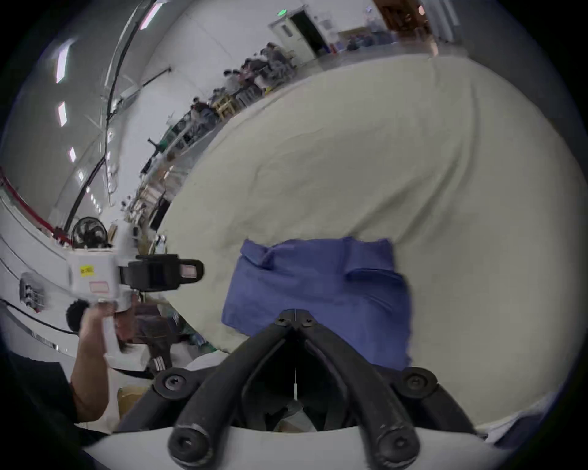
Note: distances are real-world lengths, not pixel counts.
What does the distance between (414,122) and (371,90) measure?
0.29 metres

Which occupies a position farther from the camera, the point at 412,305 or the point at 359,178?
the point at 359,178

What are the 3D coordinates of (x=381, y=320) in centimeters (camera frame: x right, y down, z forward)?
(10.6, 10.4, 17.7)

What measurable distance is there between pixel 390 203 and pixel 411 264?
0.336ft

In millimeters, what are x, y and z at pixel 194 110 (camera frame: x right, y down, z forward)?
(-3281, -4104, 4147)

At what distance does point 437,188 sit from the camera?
8.11 inches

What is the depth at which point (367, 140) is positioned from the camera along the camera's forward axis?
32.8 centimetres

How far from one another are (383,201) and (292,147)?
0.33 metres

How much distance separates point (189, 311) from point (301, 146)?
55.1 cm

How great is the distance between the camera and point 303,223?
32.0cm

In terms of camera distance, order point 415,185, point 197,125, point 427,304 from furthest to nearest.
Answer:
point 197,125 → point 415,185 → point 427,304

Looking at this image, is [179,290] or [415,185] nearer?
[415,185]

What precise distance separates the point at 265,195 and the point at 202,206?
14.48 inches

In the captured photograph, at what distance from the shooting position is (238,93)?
11.414ft

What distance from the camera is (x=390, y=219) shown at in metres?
0.23

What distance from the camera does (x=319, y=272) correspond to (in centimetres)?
25.3

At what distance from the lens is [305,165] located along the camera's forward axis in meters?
0.40

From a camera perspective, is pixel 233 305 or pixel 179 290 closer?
pixel 233 305

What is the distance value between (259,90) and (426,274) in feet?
17.70

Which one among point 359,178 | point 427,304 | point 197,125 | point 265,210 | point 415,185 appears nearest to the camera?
point 427,304

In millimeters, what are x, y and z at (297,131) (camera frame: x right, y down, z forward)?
(13, -338, 506)

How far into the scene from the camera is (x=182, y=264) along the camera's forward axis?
0.21 metres

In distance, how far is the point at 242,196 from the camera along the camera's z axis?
1.594 feet
